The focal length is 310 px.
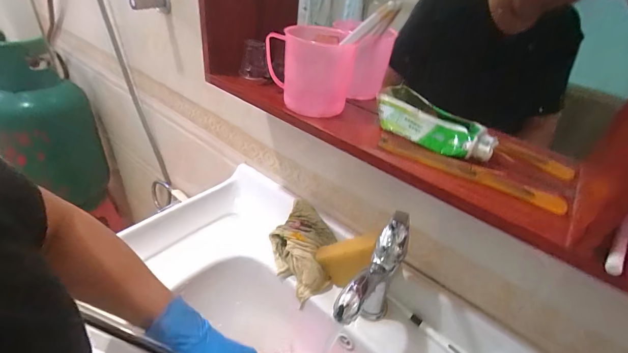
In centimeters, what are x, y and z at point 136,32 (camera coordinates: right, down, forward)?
(-47.4, -38.4, 83.7)

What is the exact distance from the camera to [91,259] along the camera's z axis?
0.335m

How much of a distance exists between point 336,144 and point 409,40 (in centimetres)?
62.5

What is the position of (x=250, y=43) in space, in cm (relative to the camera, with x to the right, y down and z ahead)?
(-10.1, -21.2, 50.1)

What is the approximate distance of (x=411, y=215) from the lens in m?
0.516

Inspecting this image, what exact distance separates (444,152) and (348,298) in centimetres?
21.3

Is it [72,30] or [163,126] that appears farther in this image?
[72,30]

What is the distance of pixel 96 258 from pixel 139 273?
0.048 metres

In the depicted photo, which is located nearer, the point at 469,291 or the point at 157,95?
the point at 469,291

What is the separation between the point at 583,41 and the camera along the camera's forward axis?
72.0cm

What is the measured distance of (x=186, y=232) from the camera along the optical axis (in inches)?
25.86

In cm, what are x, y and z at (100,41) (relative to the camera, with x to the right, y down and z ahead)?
(-69.8, -43.9, 102.1)

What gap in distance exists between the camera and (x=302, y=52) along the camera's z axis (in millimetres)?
383

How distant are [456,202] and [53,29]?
1.628 m

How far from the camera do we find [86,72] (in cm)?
118.6

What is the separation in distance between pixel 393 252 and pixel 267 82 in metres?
0.321

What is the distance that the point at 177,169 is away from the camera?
102.7 centimetres

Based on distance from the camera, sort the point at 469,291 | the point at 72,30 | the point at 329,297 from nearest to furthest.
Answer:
the point at 469,291
the point at 329,297
the point at 72,30

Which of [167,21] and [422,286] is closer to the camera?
[422,286]

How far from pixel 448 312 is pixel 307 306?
0.244 m

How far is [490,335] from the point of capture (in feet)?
1.526

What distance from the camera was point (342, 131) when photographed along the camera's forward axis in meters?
0.392

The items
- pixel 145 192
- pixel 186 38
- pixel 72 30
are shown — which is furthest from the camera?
pixel 145 192
